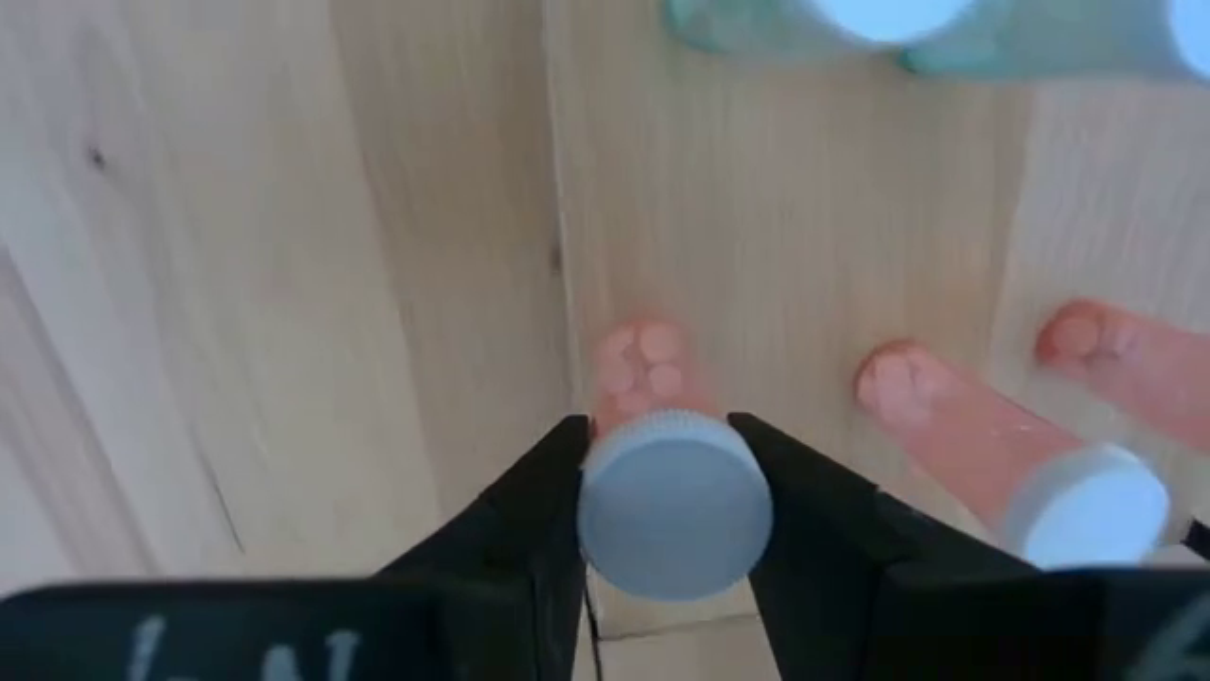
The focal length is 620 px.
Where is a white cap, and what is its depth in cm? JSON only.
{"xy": [674, 492], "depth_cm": 7.6}
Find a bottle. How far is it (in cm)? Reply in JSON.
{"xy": [1027, 38], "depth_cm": 9.4}
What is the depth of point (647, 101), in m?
0.125
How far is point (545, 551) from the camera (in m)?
0.061
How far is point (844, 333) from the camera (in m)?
0.153
